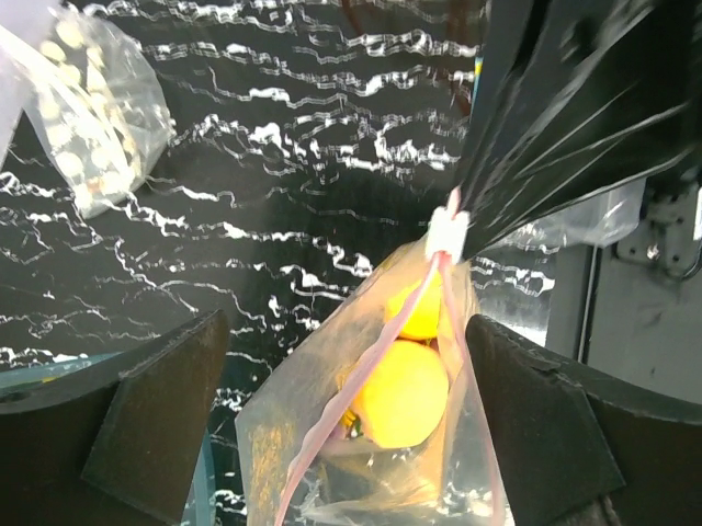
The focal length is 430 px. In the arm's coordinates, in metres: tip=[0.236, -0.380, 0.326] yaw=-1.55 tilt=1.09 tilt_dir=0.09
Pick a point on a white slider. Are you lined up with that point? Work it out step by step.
White slider: at (446, 232)
Going straight down, the gripper lands at: (388, 348)
Error right in the image ≈ 0.035 m
Error up in the image ≈ 0.027 m
Image right, in the arm's axes = (cos(yaw), sin(yaw)) = (cos(-1.55), sin(-1.55)) = (0.021, -1.000)
Image up, in the arm's axes = (-sin(yaw), cos(yaw)) = (1.000, 0.021)
Move = error right × image right + error up × image up = 0.035 × (0.021, -1.000) + 0.027 × (1.000, 0.021) = (0.028, -0.034) m
Target = tip + move = (0.236, -0.380) + (0.028, -0.034) = (0.264, -0.414) m
Length of the move = √(0.028² + (-0.034)²) = 0.044 m
Lined up (within 0.02 m)? 0.044 ≥ 0.02, so no
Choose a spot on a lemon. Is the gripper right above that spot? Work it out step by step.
Lemon: at (398, 406)
Going straight down, the gripper lands at: (388, 348)
Error right in the image ≈ 0.013 m
Error up in the image ≈ -0.045 m
Image right, in the arm's axes = (cos(yaw), sin(yaw)) = (cos(-1.55), sin(-1.55)) = (0.021, -1.000)
Image up, in the arm's axes = (-sin(yaw), cos(yaw)) = (1.000, 0.021)
Move = error right × image right + error up × image up = 0.013 × (0.021, -1.000) + (-0.045) × (1.000, 0.021) = (-0.045, -0.014) m
Target = tip + move = (0.236, -0.380) + (-0.045, -0.014) = (0.191, -0.394) m
Length of the move = √((-0.045)² + (-0.014)²) = 0.047 m
Lined up (within 0.02 m)? 0.047 ≥ 0.02, so no
